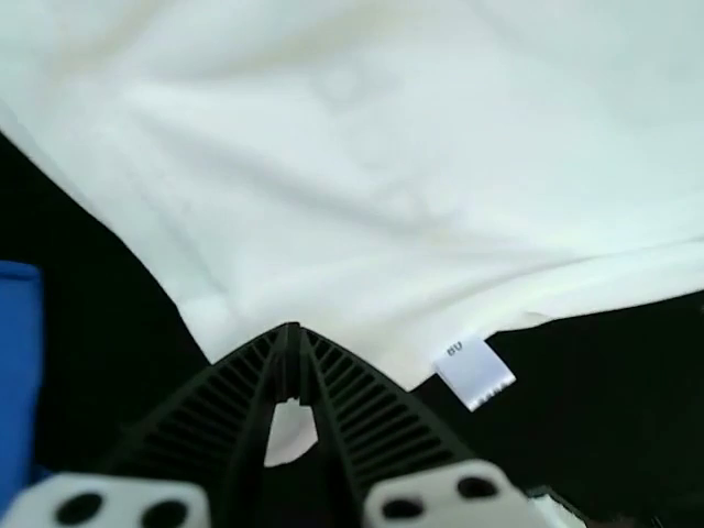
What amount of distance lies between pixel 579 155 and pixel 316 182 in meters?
0.094

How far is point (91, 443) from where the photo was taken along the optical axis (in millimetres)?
208

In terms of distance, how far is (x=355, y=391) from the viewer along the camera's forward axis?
10.1cm

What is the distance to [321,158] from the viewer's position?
0.554 ft

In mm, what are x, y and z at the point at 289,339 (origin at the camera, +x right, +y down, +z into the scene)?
(-13, 21, 126)

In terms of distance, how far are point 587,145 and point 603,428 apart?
120mm

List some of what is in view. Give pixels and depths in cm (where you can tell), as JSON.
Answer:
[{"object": "white shirt", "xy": [363, 166], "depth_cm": 17.3}, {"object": "small sewn-in label", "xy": [471, 373]}, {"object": "blue shirt", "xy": [17, 375]}]

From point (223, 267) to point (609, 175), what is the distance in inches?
5.63

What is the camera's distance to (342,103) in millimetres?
166

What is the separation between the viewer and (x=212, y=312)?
181 mm

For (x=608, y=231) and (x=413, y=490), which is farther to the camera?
(x=608, y=231)

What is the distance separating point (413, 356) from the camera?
0.612ft

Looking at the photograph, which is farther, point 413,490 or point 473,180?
point 473,180

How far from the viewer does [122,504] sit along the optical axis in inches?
2.73

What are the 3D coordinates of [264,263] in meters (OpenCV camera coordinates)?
(-0.027, 0.002, 0.180)

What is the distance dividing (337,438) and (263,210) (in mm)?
104

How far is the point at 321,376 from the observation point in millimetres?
106

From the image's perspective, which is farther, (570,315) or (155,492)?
(570,315)
